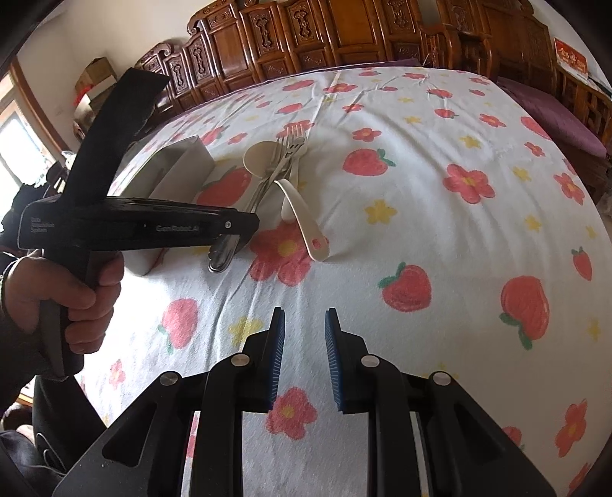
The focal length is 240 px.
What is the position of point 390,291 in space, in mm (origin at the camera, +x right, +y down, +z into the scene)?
(56, 22, 147)

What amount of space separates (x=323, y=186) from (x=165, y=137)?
65.6 centimetres

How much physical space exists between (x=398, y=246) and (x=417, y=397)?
119mm

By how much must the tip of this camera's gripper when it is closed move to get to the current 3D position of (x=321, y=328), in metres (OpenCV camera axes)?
(0.009, 0.009, 0.018)

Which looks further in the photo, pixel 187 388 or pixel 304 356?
pixel 304 356

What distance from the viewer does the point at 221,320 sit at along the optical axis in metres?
0.17

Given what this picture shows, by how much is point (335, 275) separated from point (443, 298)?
77mm

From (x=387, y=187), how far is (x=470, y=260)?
9.8 centimetres

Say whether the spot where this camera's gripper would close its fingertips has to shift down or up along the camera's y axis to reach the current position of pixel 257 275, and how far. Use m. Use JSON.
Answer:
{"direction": "up", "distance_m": 0.022}

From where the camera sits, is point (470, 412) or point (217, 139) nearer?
point (470, 412)

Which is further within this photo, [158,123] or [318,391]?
[158,123]

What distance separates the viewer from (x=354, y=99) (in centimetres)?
32.3

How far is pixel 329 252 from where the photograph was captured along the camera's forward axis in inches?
6.96

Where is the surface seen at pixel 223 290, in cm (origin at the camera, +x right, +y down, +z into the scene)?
(-6.7, 2.7, 18.6)

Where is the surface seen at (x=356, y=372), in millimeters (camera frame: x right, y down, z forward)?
(18, 40, 73)

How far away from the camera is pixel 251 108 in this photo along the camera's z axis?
429 mm

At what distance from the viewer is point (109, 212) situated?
7.6 cm

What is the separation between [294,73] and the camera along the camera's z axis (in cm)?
97.5

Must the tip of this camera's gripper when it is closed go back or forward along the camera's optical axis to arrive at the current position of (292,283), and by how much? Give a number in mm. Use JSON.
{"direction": "forward", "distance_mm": 42}

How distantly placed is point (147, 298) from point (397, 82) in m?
0.54

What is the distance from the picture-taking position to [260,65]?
0.97 metres

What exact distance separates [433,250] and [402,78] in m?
0.43

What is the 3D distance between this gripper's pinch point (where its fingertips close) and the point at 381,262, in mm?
70

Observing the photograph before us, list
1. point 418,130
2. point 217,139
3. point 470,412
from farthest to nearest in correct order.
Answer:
point 217,139, point 418,130, point 470,412

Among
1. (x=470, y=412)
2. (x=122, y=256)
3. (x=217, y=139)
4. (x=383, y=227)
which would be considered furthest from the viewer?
(x=217, y=139)

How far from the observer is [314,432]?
0.11 metres

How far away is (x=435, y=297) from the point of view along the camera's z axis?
0.444 ft
